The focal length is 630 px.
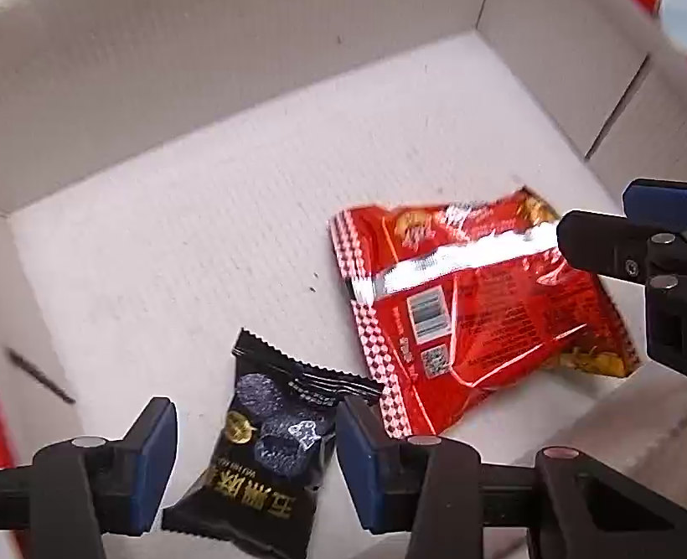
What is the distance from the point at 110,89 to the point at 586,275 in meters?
0.205

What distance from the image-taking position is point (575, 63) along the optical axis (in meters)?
0.276

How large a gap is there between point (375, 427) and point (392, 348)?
0.114 metres

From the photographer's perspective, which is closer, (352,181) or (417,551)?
(417,551)

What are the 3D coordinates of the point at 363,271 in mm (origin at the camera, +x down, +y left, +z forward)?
(-3, -8, 251)

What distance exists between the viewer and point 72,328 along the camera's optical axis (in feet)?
0.795

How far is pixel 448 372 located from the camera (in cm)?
22.7

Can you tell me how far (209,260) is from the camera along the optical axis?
262 mm

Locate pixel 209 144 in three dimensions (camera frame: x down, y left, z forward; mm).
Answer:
(-63, 62, 285)

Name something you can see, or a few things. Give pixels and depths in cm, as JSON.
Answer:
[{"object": "small black snack packet", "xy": [273, 459], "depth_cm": 20.8}, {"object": "larger red snack bag", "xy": [482, 308], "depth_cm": 23.2}, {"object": "white cardboard box", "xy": [214, 40], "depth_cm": 24.5}]

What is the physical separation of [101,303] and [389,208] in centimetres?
13.3

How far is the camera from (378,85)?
31.0 centimetres

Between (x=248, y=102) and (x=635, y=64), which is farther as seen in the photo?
(x=248, y=102)

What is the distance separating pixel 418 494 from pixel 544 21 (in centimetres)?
25.9

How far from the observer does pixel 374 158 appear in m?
0.292

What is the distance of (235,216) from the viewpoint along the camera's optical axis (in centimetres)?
27.1

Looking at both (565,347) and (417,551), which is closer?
(417,551)

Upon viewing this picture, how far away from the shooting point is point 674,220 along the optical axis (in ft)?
0.601
